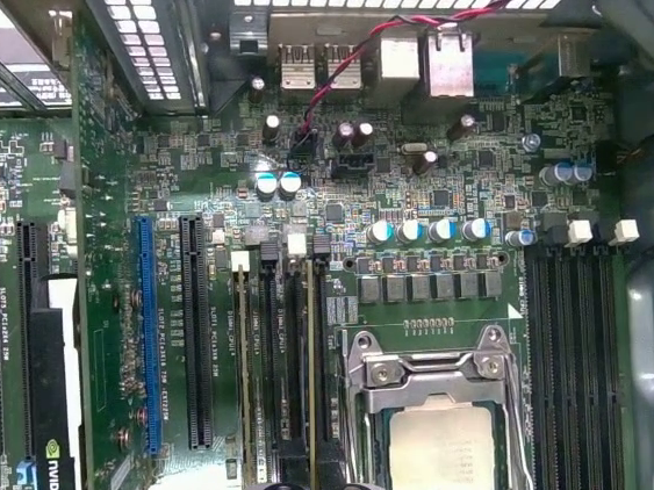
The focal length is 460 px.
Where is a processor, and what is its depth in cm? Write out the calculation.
Location: (439, 446)
Opposite edges: (390, 451), (494, 447)
Span in the image = sqrt((494 - 390)^2 + (451 - 447)^2) = 104 px
Actual span ≈ 4.4 cm
Distance from the camera = focal length * actual span / span in the image = 460 * 4.4 / 104 = 19.5 cm
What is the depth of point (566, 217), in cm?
18.9
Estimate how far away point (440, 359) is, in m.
0.188
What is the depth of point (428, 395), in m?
0.185
